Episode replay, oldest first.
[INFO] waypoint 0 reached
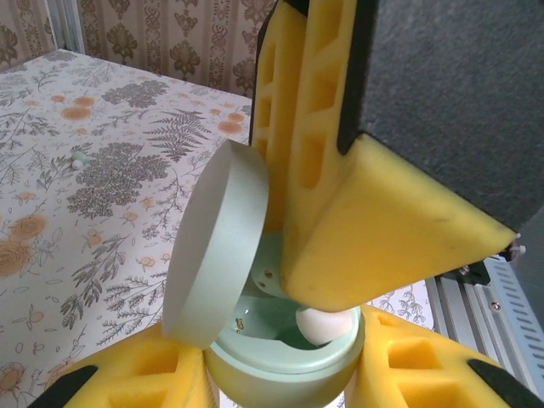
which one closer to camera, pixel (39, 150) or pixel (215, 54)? pixel (39, 150)
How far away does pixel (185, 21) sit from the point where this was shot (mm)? roughly 660 millimeters
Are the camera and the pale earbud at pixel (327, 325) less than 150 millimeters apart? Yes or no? yes
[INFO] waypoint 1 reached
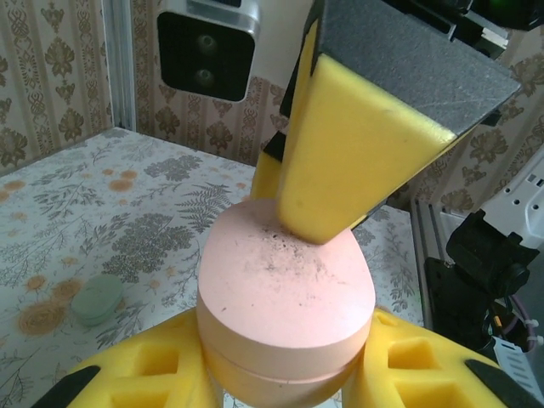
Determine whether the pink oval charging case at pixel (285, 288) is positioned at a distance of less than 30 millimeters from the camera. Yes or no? no
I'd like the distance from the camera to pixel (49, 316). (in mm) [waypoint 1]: roughly 360 millimeters
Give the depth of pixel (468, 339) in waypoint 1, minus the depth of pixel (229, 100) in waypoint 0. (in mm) -219 millimeters
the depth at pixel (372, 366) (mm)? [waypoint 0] roughly 61 millimeters
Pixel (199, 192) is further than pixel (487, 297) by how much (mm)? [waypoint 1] roughly 196 millimeters
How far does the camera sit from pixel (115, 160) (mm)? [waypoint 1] roughly 661 millimeters
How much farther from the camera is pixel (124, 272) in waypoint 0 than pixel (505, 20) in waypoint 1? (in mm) 145 millimeters
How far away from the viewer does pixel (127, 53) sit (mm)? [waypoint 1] roughly 757 millimeters
